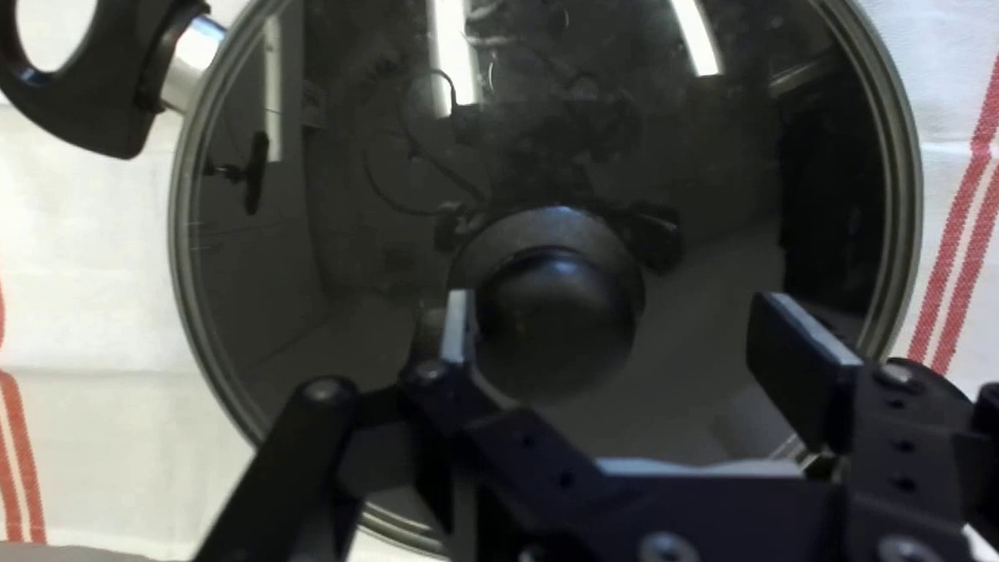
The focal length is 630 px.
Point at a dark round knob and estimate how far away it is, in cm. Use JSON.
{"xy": [556, 309], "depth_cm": 16.7}
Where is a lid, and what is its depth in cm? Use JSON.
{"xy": [636, 91], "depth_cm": 20.3}
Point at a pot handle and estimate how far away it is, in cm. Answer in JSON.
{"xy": [89, 102], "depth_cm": 21.8}
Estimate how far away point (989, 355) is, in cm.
34.2
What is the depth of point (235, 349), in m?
0.225
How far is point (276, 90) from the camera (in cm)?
20.4
